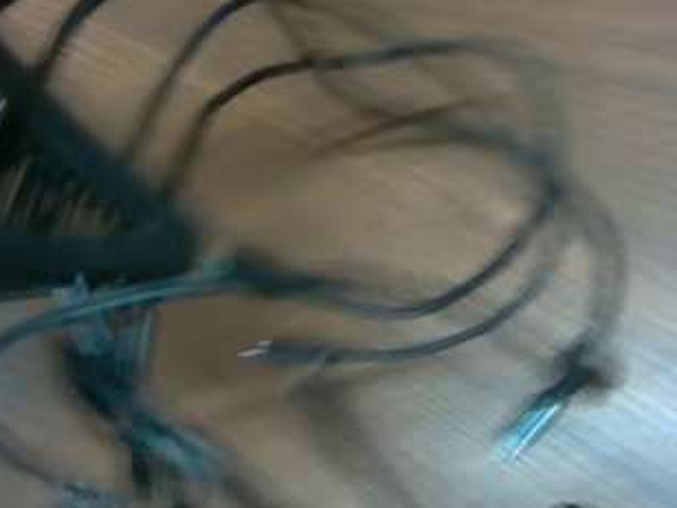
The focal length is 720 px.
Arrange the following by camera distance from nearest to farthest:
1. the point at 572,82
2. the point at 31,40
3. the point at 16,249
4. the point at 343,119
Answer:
1. the point at 16,249
2. the point at 572,82
3. the point at 343,119
4. the point at 31,40

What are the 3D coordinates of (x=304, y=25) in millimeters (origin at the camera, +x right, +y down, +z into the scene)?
(-19, -126, 397)

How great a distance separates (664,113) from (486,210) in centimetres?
8.7

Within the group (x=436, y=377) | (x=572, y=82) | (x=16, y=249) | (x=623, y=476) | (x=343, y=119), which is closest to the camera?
(x=16, y=249)

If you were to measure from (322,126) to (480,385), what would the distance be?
15.6 cm

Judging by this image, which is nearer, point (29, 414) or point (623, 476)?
point (623, 476)

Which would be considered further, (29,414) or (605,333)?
(29,414)

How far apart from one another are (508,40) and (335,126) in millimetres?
95

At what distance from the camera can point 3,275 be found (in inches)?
6.85

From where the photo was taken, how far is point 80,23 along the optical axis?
46.1 cm

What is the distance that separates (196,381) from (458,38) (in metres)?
0.215

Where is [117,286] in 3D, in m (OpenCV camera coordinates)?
(-0.060, 0.009, 0.192)

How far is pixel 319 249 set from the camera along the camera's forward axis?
349 millimetres

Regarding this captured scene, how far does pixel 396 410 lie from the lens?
0.311 meters

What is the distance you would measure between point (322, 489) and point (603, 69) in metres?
0.229

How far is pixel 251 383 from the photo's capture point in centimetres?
33.8

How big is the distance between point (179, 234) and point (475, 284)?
16.1 centimetres

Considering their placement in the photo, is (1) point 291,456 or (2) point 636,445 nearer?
(2) point 636,445

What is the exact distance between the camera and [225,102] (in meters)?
0.398

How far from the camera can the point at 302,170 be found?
367 mm

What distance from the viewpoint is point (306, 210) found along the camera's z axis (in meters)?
0.359

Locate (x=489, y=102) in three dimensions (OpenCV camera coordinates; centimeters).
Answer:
(7.2, -7.3, 34.4)

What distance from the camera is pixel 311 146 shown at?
1.215 ft
